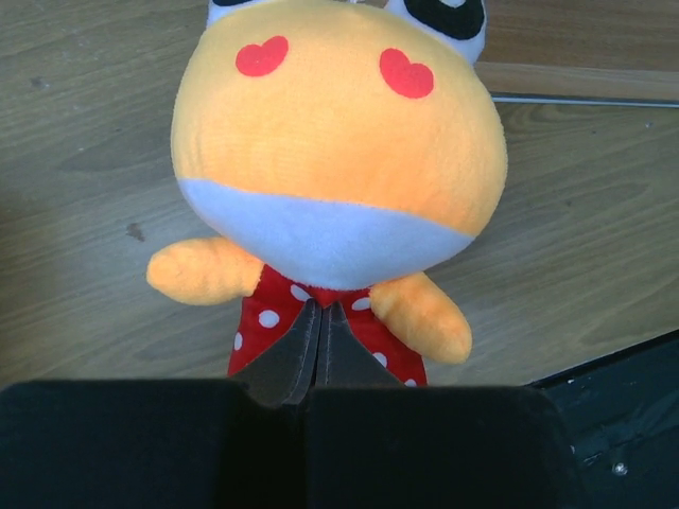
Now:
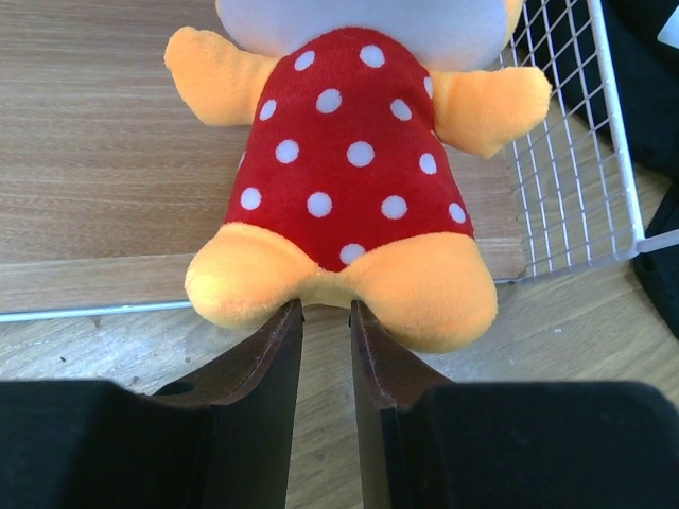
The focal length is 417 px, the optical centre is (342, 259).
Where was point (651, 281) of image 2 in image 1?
out of view
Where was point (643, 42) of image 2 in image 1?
out of view
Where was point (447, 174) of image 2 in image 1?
moved
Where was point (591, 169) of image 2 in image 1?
out of view
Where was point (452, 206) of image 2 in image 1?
moved
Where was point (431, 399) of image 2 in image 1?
on the gripper
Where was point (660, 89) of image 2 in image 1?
out of view
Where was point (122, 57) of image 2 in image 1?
out of view
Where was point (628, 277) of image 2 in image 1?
out of view
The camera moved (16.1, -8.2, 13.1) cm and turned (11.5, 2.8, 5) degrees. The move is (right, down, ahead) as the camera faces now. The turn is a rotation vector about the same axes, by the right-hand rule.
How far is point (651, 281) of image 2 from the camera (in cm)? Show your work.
Match in image 1: out of view, so can't triangulate
Depth by eye ≈ 21.6 cm
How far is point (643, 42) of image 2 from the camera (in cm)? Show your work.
Match in image 1: out of view, so can't triangulate
Depth by eye ≈ 21.8 cm
